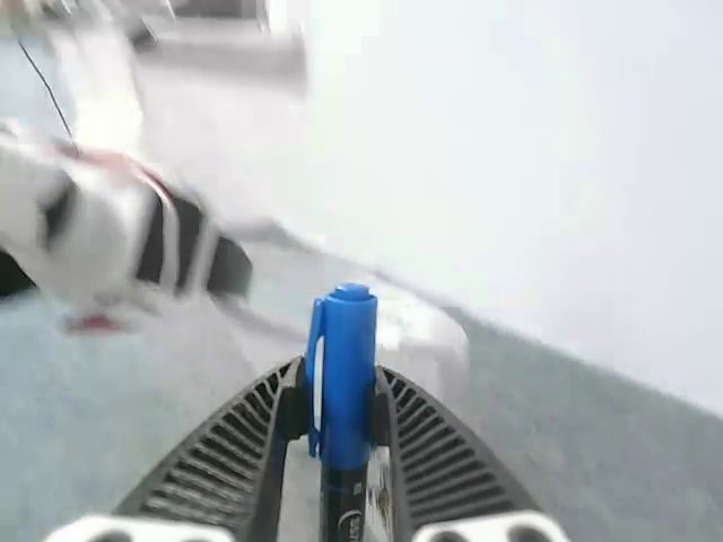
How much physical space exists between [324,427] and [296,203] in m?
0.662

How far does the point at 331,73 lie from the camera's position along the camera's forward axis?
2.069 feet

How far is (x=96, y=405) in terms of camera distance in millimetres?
427

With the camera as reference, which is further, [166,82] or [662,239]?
[166,82]

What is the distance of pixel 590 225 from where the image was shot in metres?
0.478

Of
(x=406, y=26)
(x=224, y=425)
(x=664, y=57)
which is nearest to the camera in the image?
(x=224, y=425)

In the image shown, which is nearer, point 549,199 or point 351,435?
point 351,435

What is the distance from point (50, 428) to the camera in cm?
40.8

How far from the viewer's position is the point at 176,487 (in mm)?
83

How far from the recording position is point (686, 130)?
40.3 centimetres

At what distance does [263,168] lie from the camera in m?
0.789

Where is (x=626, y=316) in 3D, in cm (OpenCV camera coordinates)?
(24.0, 4.2, 48.0)

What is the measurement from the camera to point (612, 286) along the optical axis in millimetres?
482

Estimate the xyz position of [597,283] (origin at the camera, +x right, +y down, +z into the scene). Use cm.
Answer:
(21.8, 1.2, 49.1)

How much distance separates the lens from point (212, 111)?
82.3 cm

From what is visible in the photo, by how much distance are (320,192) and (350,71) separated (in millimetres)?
175

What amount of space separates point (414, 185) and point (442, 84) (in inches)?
4.69

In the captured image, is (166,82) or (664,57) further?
(166,82)

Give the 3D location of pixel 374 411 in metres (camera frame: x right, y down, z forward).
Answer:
(0.001, 0.034, 0.123)

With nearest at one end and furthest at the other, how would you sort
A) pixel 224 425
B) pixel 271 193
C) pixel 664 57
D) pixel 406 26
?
pixel 224 425
pixel 664 57
pixel 406 26
pixel 271 193

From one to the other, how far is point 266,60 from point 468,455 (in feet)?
2.307

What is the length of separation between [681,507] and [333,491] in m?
0.353

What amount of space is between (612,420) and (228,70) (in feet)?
2.224
